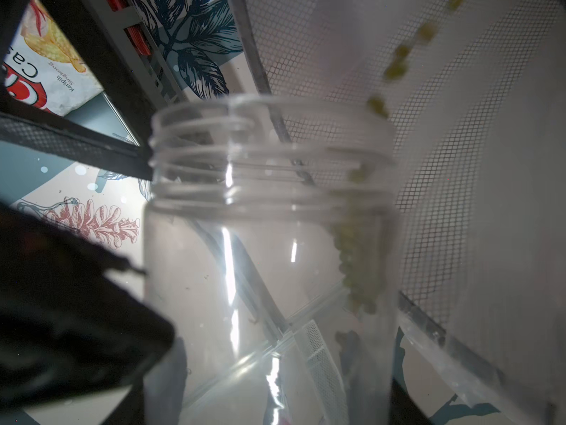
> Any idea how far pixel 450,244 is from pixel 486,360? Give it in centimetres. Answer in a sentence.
The vector from pixel 450,244 to pixel 486,360 has a length of 5.9 cm.
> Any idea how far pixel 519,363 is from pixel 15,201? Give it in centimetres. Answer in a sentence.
The vector from pixel 519,363 to pixel 15,201 has a length of 62.4 cm.
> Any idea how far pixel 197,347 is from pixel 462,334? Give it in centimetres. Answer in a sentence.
The vector from pixel 197,347 to pixel 462,334 has a length of 12.7 cm.
